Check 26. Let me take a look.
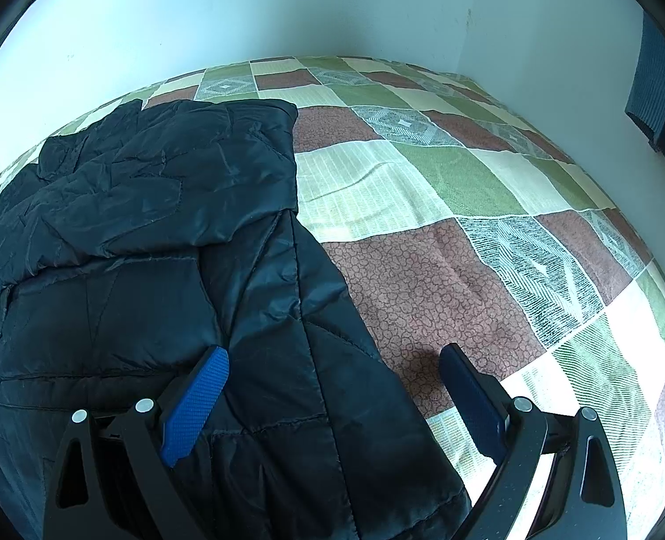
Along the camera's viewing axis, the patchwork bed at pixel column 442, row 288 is 0.13 meters out.
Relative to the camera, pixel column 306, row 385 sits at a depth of 0.09 meters.
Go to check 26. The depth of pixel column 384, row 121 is 0.26 meters.
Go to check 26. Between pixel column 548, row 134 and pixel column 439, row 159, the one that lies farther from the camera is pixel column 548, row 134.
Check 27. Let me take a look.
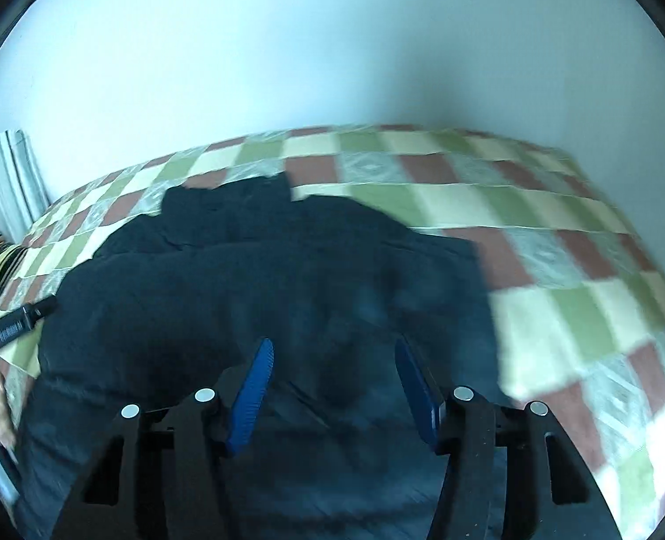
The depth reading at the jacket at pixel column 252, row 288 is 0.24 meters.
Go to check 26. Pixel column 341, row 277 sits 0.13 meters from the camera.
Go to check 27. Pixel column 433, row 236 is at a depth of 0.25 meters.
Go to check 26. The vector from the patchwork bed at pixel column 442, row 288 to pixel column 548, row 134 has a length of 0.60 meters.
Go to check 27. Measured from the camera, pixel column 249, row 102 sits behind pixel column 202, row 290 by 0.29 meters.
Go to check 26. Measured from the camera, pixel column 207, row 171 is 0.15 meters away.
